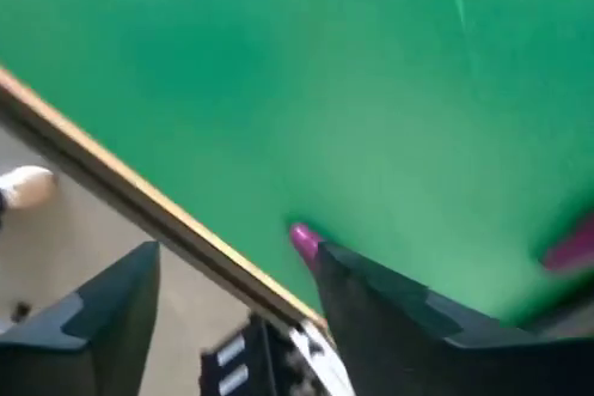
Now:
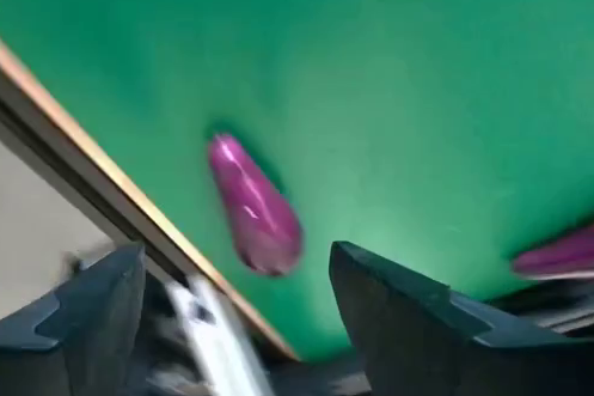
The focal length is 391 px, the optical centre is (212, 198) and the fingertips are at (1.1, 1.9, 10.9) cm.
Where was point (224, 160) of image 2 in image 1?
[301, 236]
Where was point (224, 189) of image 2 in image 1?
[304, 255]
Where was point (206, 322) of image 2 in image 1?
[319, 354]
